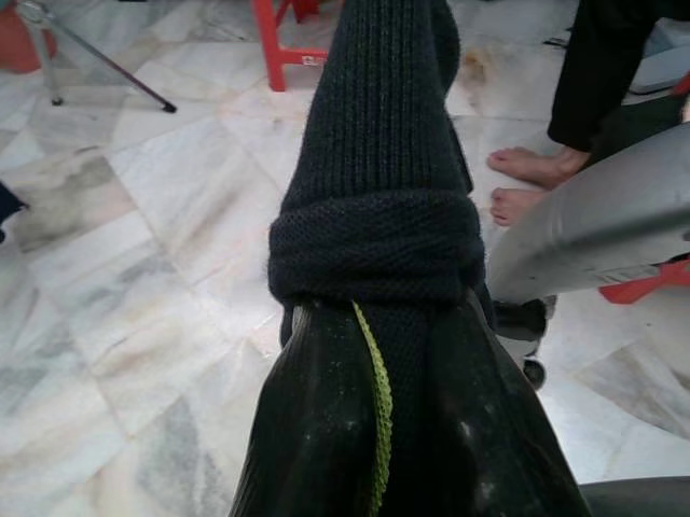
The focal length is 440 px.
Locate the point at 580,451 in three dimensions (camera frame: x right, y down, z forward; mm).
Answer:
(418, 357, 789)

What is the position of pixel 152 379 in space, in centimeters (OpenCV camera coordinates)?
(-43.0, 27.0, 94.4)

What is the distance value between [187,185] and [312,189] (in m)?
1.173

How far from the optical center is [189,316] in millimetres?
994

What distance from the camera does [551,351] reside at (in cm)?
87.2

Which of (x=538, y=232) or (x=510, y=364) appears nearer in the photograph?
(x=510, y=364)

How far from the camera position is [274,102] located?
4.109 ft

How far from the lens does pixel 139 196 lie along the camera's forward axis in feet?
3.817

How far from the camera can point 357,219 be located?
2.81 inches

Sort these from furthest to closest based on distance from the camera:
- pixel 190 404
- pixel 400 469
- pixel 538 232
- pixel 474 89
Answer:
pixel 474 89 > pixel 190 404 > pixel 538 232 > pixel 400 469

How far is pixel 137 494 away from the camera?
2.794ft

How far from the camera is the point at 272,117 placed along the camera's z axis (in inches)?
48.31

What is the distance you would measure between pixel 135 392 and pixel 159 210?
1.509ft

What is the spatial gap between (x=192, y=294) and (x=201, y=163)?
385 mm

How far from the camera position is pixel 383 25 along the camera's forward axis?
0.083 m

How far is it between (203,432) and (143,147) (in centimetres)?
81.3

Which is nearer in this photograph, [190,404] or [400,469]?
[400,469]

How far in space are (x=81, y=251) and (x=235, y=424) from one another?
2.045 ft

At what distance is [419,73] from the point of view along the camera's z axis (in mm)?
82

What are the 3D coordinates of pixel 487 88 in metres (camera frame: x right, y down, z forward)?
(0.366, -0.445, 1.162)

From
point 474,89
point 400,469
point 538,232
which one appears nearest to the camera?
point 400,469

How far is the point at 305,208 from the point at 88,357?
43.62 inches

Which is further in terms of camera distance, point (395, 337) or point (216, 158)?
point (216, 158)
